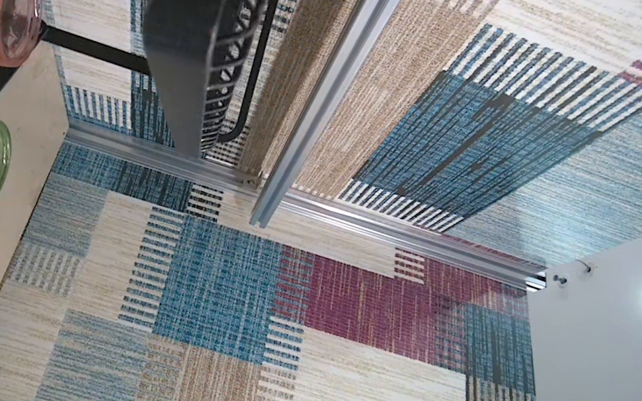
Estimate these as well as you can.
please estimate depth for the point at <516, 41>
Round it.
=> about 57 centimeters
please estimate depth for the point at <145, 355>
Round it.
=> about 68 centimeters
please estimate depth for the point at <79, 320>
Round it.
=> about 66 centimeters
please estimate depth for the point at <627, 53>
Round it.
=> about 56 centimeters
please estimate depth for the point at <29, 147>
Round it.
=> about 59 centimeters
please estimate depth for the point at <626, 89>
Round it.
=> about 60 centimeters
